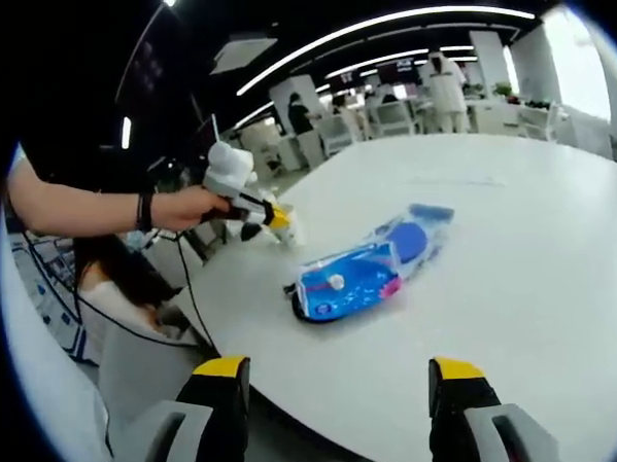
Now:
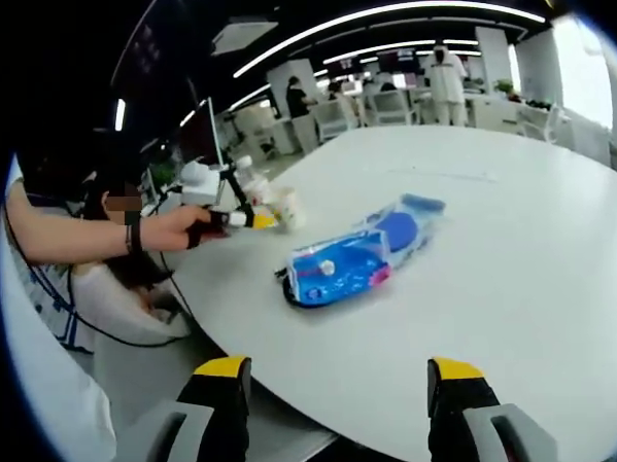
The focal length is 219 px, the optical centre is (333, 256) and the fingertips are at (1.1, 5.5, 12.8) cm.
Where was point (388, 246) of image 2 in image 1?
[398, 258]
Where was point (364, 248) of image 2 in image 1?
[373, 260]
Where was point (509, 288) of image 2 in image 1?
[522, 292]
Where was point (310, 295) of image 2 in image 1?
[320, 310]
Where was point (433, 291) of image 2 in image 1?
[445, 301]
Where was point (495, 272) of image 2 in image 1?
[508, 277]
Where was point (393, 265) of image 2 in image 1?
[404, 277]
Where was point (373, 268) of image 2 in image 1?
[383, 280]
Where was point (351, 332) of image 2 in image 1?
[361, 348]
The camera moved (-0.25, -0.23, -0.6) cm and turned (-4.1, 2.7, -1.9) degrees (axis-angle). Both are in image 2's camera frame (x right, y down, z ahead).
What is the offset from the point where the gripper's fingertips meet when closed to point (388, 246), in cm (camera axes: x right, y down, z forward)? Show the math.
Same point in image 1: (398, 258)
Lens distortion: small
Corrected for the turn = (398, 258) rotated by (4.1, -2.7, 1.9) degrees = (387, 244)
Disparity in y = 244 - 246 = -2 px, too small to triangulate
Depth ≈ 29.1 cm
Right of the camera ≈ 7.5 cm
Down from the camera ≈ -1.4 cm
From the fingertips = (right, down, depth) - fingertips = (7.5, -1.4, 29.1) - (1.1, 5.5, 12.8) = (6.4, -6.9, 16.3) cm
Would the fingertips close on that exact spot? no
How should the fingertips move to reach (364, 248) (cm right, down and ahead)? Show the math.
Same point in image 1: (373, 260)
Lens distortion: small
Corrected for the turn = (373, 260) rotated by (4.1, -2.7, 1.9) degrees = (363, 245)
Disparity in y = 245 - 248 = -3 px, too small to triangulate
Depth ≈ 29.8 cm
Right of the camera = (x - centre x) * depth / focal length = (364 - 333) * 29.8 / 219 = 4.2 cm
Down from the camera = (y - centre y) * depth / focal length = (248 - 256) * 29.8 / 219 = -1.1 cm
From the fingertips = (right, down, depth) - fingertips = (4.2, -1.1, 29.8) - (1.1, 5.5, 12.8) = (3.1, -6.6, 17.0) cm
Would the fingertips close on that exact spot? no
